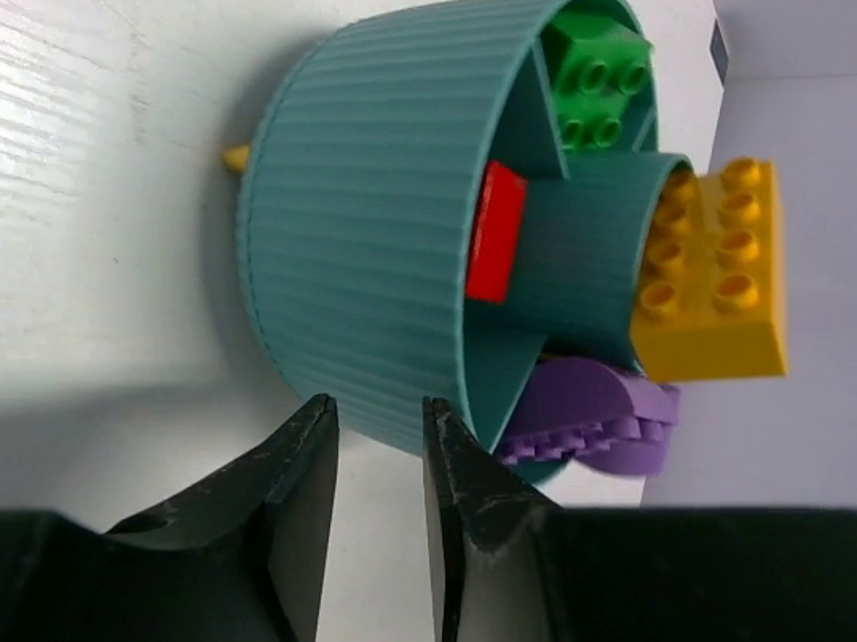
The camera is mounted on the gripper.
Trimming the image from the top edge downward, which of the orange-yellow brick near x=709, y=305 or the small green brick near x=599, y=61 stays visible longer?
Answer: The orange-yellow brick
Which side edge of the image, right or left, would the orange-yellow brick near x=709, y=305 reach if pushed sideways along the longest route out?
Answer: Left
